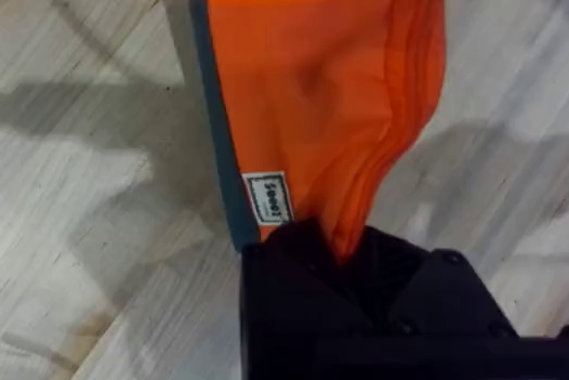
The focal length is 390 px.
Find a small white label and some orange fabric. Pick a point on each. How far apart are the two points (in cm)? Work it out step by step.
Small white label: at (267, 187), depth ≈ 18.6 cm
Orange fabric: at (332, 63), depth ≈ 17.3 cm
Difference across the image ≈ 6.1 cm
Depth difference = 18.6 - 17.3 = 1.3 cm
Total distance = sqrt(difference across the image^2 + depth difference^2) = sqrt(6.1^2 + 1.3^2) = 6.2 cm
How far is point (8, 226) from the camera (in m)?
0.21
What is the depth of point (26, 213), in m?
0.22
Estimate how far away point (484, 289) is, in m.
0.14
